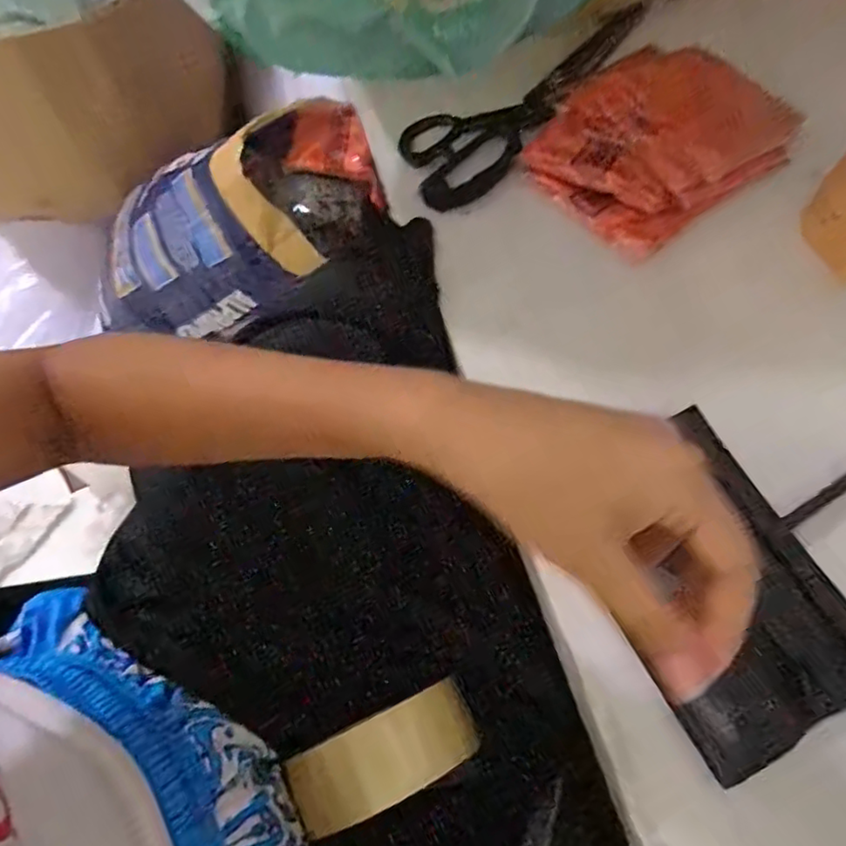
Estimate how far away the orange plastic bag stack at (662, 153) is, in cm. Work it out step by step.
Endpoints: (564, 207), (751, 79)
Physical size ~ 17.7 cm
Size in pixels = sqrt((751 - 564)**2 + (207 - 79)**2) = 227 px
Focal length ~ 600 px
Distance from the camera = focal length * physical size / size in pixels = 600 * 17.7 / 227 = 46.8 cm
